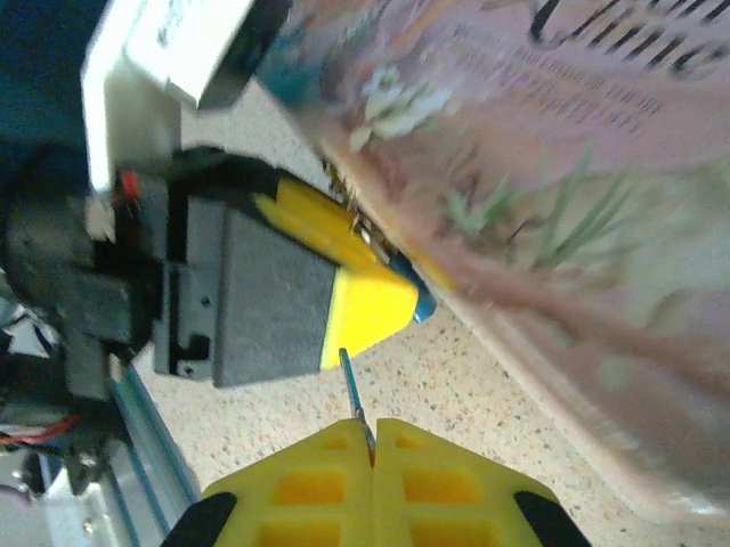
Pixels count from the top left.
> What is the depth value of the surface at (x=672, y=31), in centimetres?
Somewhere near 11.6 centimetres.
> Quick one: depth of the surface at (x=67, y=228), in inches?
Estimated at 5.3 inches.
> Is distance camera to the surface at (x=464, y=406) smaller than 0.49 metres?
yes
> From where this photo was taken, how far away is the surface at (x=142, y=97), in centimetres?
Looks like 13.1 centimetres.
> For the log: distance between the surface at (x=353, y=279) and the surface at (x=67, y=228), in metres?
~0.089 metres
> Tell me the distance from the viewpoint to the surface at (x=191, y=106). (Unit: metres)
0.123 metres, roughly.
